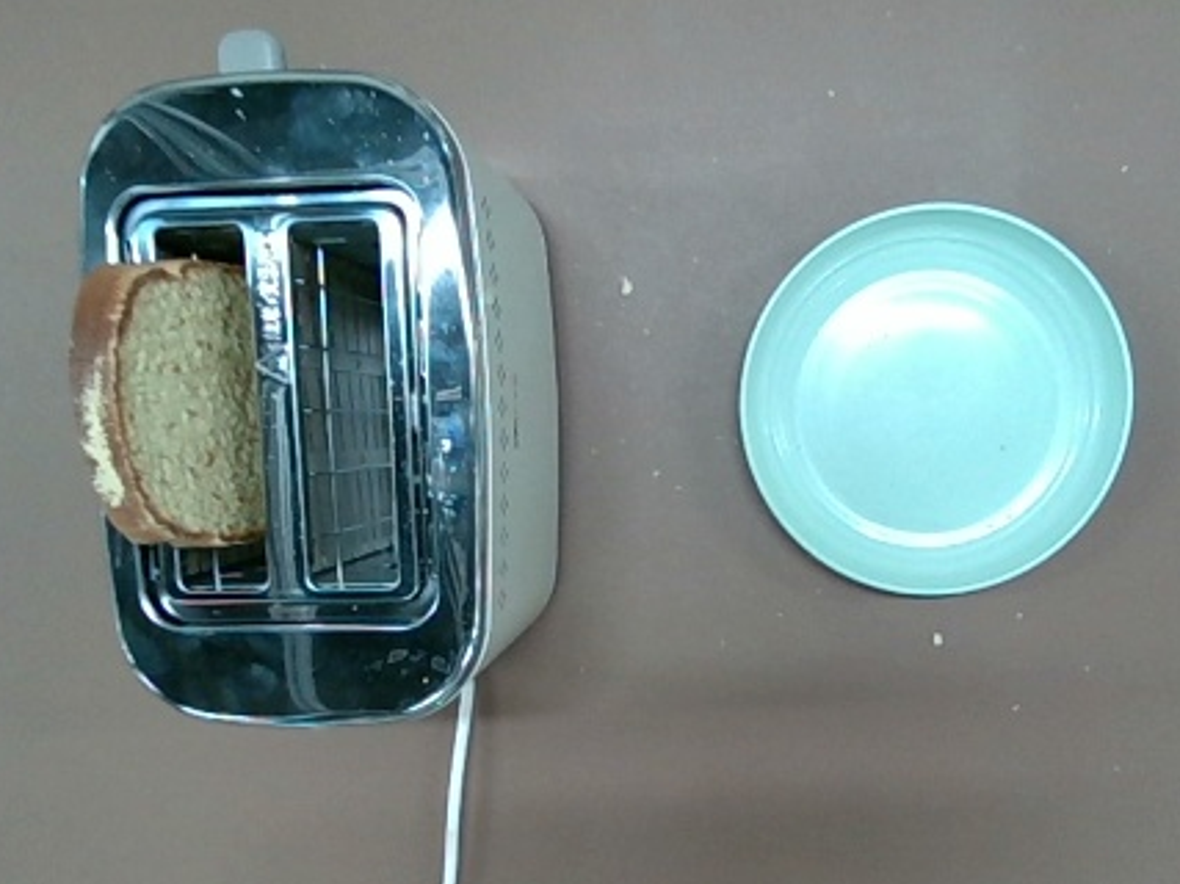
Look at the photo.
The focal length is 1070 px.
To push the toaster off the nearer of the photo's left and right edges, which side of it do I poke, right or left? Answer in JSON.
Answer:
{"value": "right"}
If this image were projected onto a see-through screen, is the toaster on the right or left for viewers on the projector's side? Answer in JSON.
Answer:
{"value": "left"}
